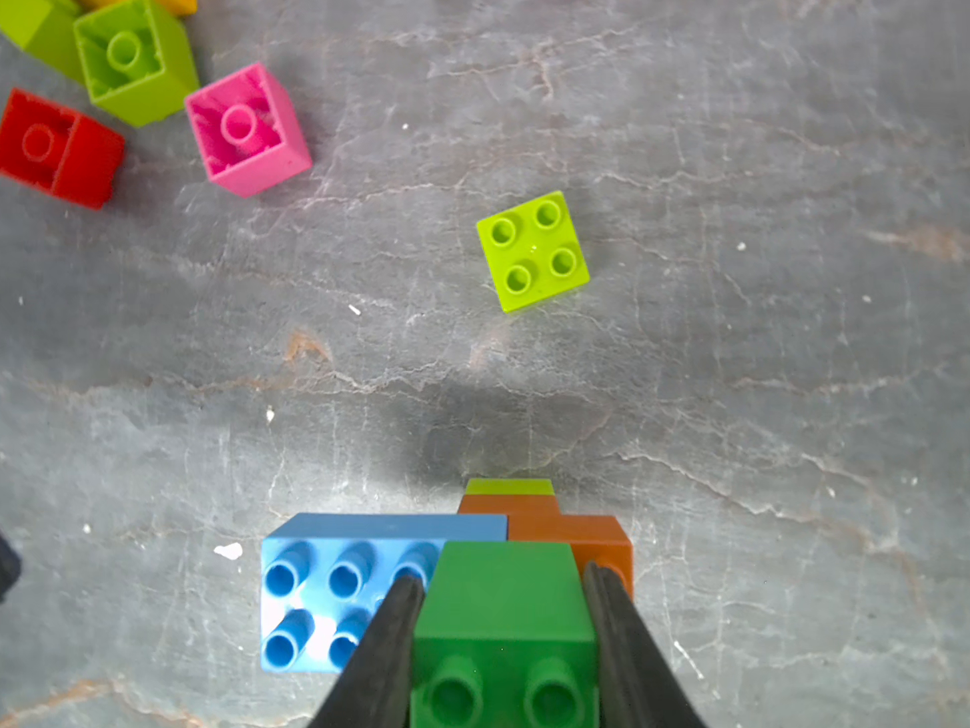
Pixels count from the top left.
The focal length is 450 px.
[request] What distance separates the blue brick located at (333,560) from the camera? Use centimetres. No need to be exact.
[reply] 12 centimetres
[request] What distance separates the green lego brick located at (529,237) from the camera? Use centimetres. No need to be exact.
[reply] 16 centimetres
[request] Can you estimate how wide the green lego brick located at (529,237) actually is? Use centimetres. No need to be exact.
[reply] 3 centimetres
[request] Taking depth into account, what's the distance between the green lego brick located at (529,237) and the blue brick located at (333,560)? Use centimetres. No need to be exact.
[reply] 11 centimetres
